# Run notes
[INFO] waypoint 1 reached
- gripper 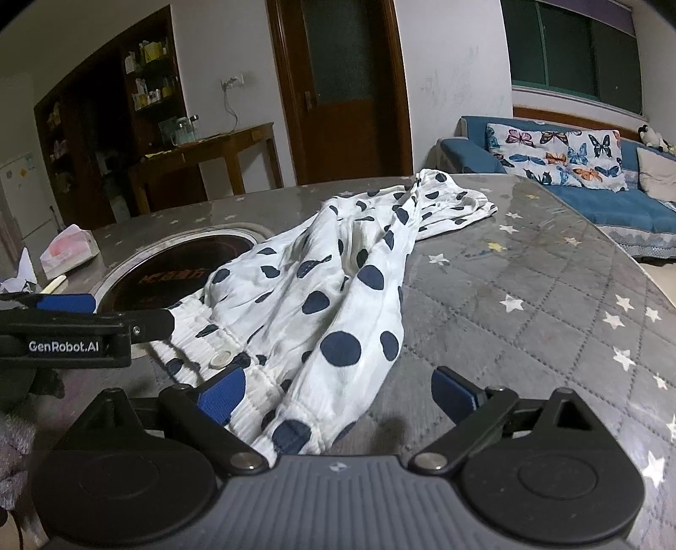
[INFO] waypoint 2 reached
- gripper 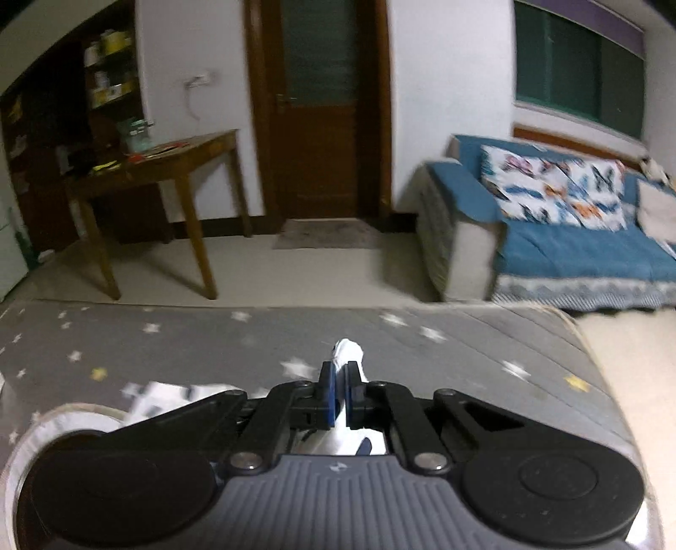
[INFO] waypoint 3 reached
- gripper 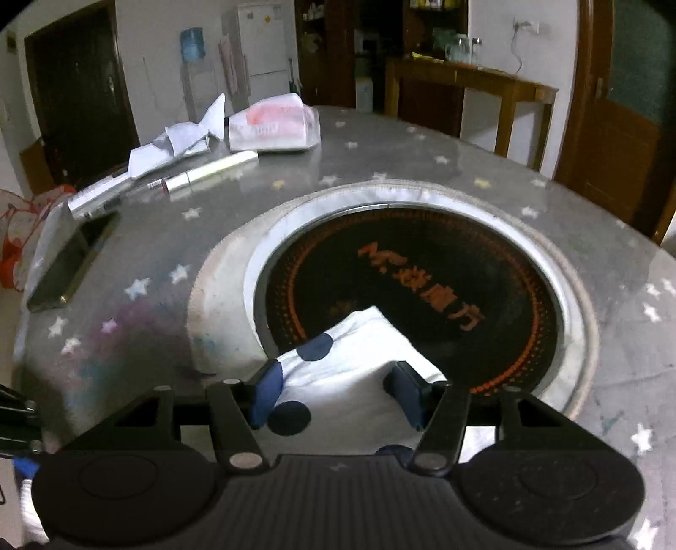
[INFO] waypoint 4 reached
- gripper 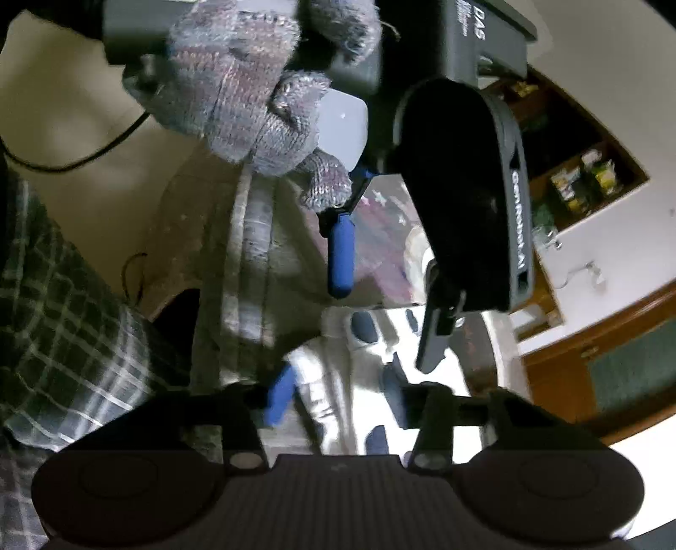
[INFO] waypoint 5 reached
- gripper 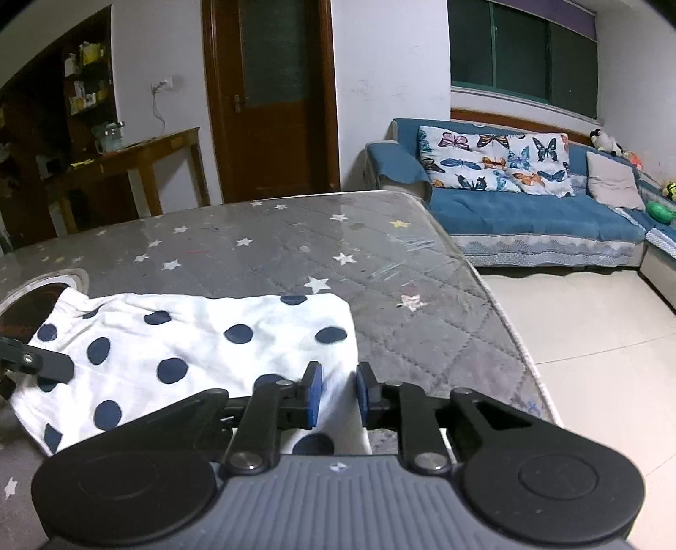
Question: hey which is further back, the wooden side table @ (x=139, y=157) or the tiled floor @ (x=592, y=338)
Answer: wooden side table

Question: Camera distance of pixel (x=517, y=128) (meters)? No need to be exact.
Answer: 2.1

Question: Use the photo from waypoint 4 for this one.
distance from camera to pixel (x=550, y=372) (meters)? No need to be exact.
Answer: 2.0

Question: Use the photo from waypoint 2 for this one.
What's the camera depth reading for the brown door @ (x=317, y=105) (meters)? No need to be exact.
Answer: 1.8

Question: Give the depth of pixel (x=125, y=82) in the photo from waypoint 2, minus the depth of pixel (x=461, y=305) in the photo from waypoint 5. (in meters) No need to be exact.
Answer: 1.4

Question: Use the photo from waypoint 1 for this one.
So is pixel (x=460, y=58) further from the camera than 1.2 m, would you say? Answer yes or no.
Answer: yes

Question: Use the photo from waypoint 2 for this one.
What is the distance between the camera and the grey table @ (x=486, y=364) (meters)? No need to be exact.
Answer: 0.3

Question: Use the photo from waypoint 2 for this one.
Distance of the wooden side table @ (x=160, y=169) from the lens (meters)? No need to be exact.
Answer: 1.2

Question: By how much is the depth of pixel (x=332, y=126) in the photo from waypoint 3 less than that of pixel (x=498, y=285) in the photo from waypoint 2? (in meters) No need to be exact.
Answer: 0.6

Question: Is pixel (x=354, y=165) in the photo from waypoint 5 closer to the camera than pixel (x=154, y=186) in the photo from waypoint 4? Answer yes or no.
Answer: no

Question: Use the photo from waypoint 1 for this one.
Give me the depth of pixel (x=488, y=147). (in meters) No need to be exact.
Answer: 1.7

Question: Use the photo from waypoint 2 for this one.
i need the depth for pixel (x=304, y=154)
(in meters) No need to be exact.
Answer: 2.0

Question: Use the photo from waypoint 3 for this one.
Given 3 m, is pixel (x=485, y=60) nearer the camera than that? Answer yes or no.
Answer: yes

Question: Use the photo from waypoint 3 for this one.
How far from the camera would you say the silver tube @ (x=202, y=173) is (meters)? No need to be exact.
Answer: 0.4

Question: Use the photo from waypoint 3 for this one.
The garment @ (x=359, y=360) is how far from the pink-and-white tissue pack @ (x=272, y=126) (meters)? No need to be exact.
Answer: 0.4

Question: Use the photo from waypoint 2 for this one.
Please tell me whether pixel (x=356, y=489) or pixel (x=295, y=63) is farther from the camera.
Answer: pixel (x=295, y=63)

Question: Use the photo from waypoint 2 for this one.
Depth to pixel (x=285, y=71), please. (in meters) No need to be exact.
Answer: 1.7

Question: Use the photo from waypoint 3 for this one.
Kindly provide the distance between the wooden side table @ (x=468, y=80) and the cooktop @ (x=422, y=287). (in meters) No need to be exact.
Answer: 1.4

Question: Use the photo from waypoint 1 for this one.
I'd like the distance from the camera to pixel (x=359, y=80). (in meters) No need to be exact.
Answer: 2.0

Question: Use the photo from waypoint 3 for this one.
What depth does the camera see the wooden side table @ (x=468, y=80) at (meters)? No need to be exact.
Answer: 1.1

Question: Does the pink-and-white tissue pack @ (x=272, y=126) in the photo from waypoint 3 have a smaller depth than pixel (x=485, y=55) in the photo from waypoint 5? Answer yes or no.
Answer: yes

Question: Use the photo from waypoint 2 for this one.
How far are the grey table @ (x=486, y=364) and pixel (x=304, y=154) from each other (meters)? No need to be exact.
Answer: 2.1

